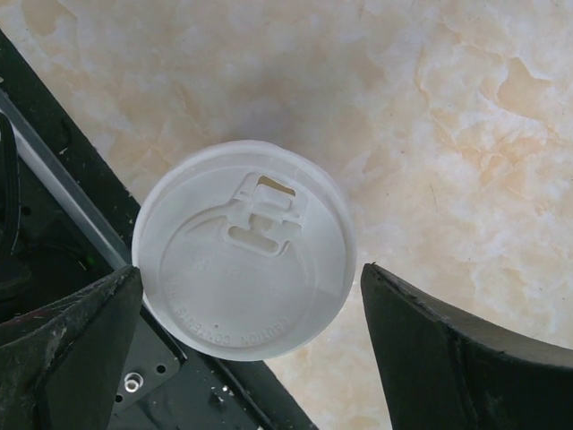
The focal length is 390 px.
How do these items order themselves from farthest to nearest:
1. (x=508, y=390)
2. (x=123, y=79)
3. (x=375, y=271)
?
(x=123, y=79), (x=375, y=271), (x=508, y=390)

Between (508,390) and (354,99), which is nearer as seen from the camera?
(508,390)

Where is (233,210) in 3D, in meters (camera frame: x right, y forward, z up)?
(-0.020, 0.141, 0.001)

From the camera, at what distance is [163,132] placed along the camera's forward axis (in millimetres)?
246

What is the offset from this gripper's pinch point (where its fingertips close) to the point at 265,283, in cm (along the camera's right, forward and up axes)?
(0.5, 0.1, -0.5)

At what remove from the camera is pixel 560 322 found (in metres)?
0.286

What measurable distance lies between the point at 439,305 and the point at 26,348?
97 millimetres

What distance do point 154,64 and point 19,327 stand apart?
198 mm

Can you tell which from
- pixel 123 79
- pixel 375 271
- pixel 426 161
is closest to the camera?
pixel 375 271

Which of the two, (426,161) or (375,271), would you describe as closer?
(375,271)

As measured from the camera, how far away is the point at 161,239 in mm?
144

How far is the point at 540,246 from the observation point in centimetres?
27.4

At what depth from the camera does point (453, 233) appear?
0.883 ft

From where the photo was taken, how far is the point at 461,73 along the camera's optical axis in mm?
249

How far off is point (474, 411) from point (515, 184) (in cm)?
23.0

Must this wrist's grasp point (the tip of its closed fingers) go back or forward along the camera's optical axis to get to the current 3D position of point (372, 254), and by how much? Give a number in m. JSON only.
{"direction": "forward", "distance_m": 0.121}

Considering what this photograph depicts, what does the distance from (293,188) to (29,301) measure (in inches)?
4.90

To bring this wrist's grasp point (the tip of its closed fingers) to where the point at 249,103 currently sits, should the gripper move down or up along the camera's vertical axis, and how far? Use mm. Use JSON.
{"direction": "up", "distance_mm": 92}

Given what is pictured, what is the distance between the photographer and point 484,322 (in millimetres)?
95

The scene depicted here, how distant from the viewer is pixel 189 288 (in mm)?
149

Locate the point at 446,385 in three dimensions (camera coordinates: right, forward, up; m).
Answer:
(0.034, 0.085, -0.037)

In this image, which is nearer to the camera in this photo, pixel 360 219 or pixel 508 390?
pixel 508 390

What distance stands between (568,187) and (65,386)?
0.999 ft

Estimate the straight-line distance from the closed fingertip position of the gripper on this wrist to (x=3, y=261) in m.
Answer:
0.112

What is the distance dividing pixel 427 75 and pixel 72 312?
0.782 feet

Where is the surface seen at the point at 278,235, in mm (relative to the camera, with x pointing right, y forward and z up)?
(-3, 143, -7)

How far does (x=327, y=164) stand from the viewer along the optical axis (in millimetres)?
256
